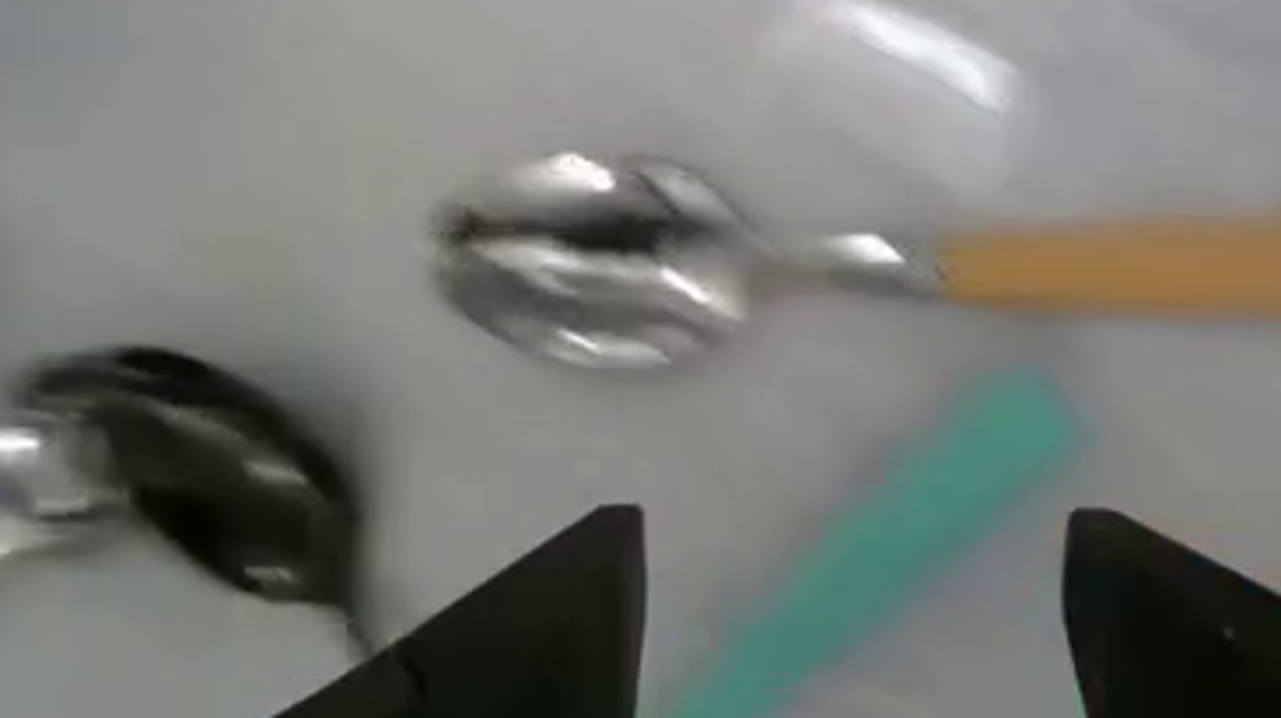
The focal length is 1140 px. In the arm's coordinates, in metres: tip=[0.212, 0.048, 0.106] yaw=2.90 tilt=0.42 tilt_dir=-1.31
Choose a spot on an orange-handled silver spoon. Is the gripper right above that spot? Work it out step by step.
Orange-handled silver spoon: pixel (950, 267)
Spot straight below the gripper: (933, 463)
Offset right in the image ≈ 0.003 m
Offset up in the image ≈ 0.039 m
Image right, in the arm's axes = (cos(yaw), sin(yaw)) = (cos(2.90), sin(2.90)) = (-0.971, 0.239)
Image up, in the arm's axes = (-sin(yaw), cos(yaw)) = (-0.239, -0.971)
Move = offset right · image right + offset up · image up = 0.003 · (-0.971, 0.239) + 0.039 · (-0.239, -0.971) = (-0.012, -0.037) m
Target = tip + move = (0.212, 0.048) + (-0.012, -0.037) = (0.200, 0.011) m
Distance to move = √((-0.012)² + (-0.037)²) = 0.039 m
Lined up (within 0.02 m)? 0.039 ≥ 0.02, so no
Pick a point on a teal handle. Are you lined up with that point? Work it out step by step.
Teal handle: pixel (862, 569)
Spot straight below the gripper: (933, 463)
Offset right in the image ≈ -0.014 m
Offset up in the image ≈ -0.021 m
Image right, in the arm's axes = (cos(yaw), sin(yaw)) = (cos(2.90), sin(2.90)) = (-0.971, 0.239)
Image up, in the arm's axes = (-sin(yaw), cos(yaw)) = (-0.239, -0.971)
Move = offset right · image right + offset up · image up = -0.014 · (-0.971, 0.239) + (-0.021) · (-0.239, -0.971) = (0.019, 0.017) m
Target = tip + move = (0.212, 0.048) + (0.019, 0.017) = (0.231, 0.065) m
Distance to move = √(0.019² + 0.017²) = 0.025 m
Lined up (within 0.02 m)? 0.025 ≥ 0.02, so no
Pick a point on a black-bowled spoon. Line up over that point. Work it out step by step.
Black-bowled spoon: pixel (197, 478)
Spot straight below the gripper: (933, 463)
Offset right in the image ≈ -0.159 m
Offset up in the image ≈ -0.006 m
Image right, in the arm's axes = (cos(yaw), sin(yaw)) = (cos(2.90), sin(2.90)) = (-0.971, 0.239)
Image up, in the arm's axes = (-sin(yaw), cos(yaw)) = (-0.239, -0.971)
Move = offset right · image right + offset up · image up = -0.159 · (-0.971, 0.239) + (-0.006) · (-0.239, -0.971) = (0.156, -0.032) m
Target = tip + move = (0.212, 0.048) + (0.156, -0.032) = (0.368, 0.016) m
Distance to move = √(0.156² + (-0.032)²) = 0.159 m
Lined up before the move (within 0.02 m)? 0.159 ≥ 0.02, so no
